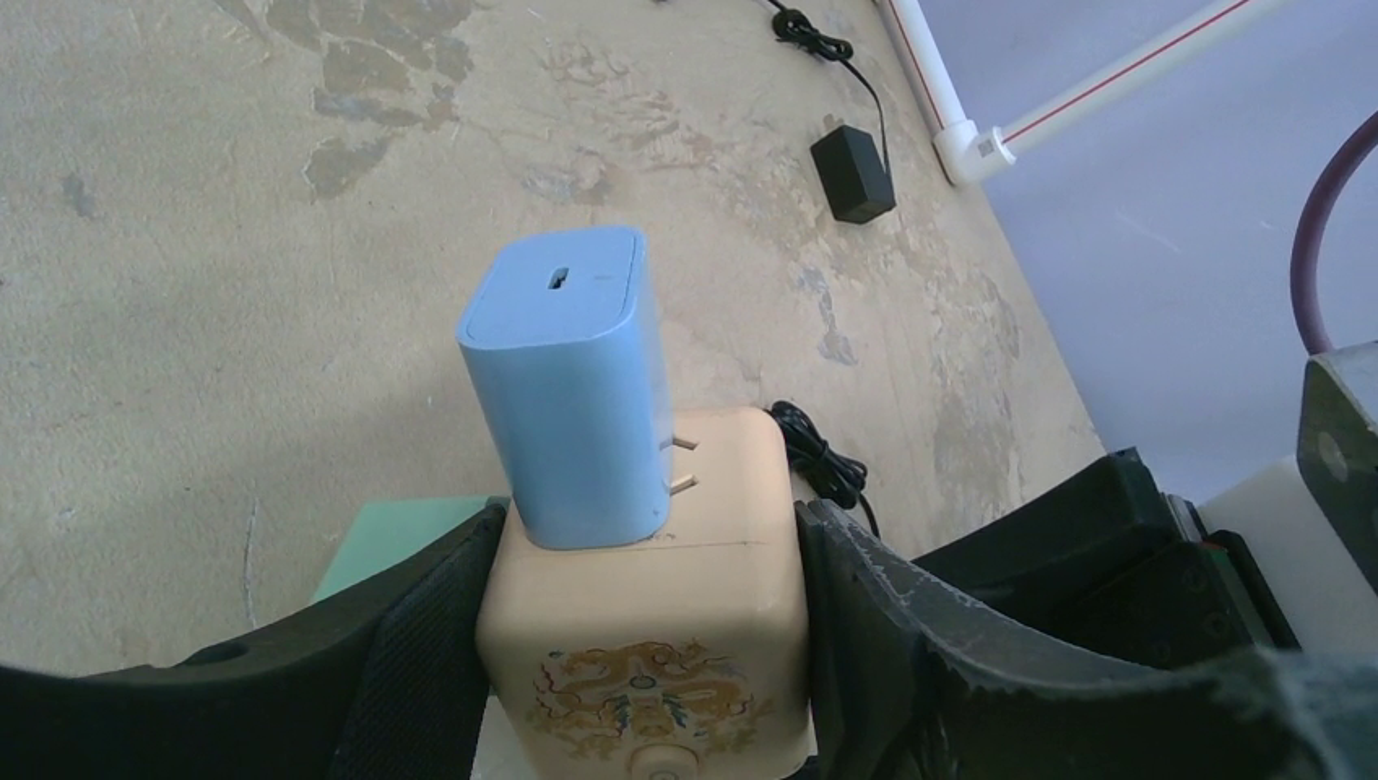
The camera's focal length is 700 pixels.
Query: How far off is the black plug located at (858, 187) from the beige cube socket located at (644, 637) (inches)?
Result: Looks like 13.6 in.
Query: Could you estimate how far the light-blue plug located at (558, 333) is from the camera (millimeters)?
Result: About 103 mm from the camera.
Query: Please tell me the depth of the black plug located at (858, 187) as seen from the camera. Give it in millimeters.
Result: 400 mm from the camera.
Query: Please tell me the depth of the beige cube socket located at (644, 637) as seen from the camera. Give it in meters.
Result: It's about 0.110 m away.
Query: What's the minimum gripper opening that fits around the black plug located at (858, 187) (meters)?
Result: Somewhere near 0.041 m.
